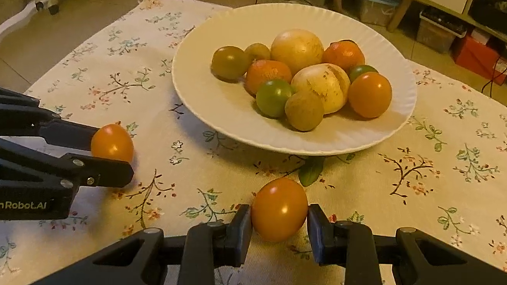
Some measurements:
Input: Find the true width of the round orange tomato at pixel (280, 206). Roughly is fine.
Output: about 3 cm
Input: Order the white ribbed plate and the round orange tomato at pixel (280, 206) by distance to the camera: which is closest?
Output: the round orange tomato
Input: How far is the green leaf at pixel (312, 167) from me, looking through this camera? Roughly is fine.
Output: about 21 cm
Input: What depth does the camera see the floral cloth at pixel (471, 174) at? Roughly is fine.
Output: about 21 cm
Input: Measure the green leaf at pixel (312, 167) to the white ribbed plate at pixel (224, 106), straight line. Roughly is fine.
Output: about 8 cm
